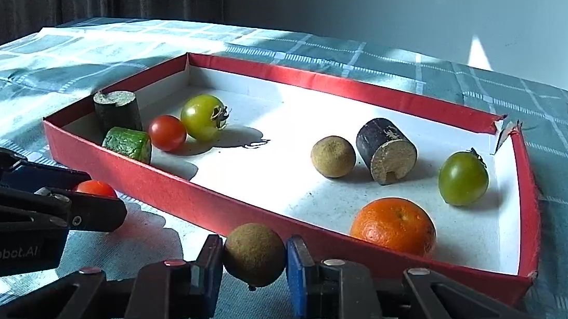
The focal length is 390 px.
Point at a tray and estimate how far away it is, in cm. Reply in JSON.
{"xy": [258, 174], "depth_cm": 26.2}
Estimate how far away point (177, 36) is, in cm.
59.6
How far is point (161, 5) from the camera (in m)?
1.185
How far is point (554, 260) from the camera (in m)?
0.181
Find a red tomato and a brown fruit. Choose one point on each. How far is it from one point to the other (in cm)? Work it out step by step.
Red tomato: at (166, 132), depth ≈ 27.1 cm
Brown fruit: at (256, 251), depth ≈ 13.3 cm
Gap in the image plane ≈ 7.9 cm
Depth gap = 27.1 - 13.3 = 13.8 cm
Total distance = √(gap in the image plane² + depth gap²) = √(7.9² + 13.8²) = 15.9 cm
